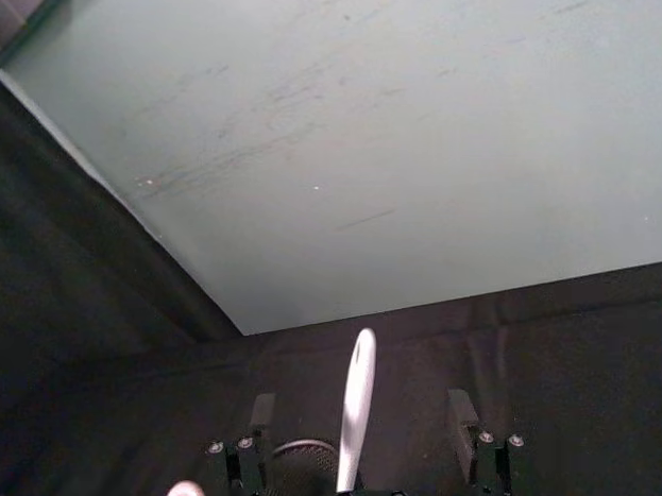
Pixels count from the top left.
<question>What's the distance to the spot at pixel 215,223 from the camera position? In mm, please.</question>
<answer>The camera is 847mm from the spot at pixel 215,223.</answer>
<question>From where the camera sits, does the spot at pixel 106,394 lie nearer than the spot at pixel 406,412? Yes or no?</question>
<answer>no</answer>
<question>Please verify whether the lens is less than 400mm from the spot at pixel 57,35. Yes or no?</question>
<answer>no</answer>
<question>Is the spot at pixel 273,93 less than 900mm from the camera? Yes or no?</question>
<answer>yes</answer>
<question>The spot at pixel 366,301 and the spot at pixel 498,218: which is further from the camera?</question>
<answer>Probably the spot at pixel 366,301.</answer>
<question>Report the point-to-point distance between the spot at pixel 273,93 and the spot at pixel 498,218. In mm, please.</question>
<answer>Roughly 405mm in a straight line.</answer>
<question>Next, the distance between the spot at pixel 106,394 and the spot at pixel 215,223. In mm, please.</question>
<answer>It's about 366mm.</answer>
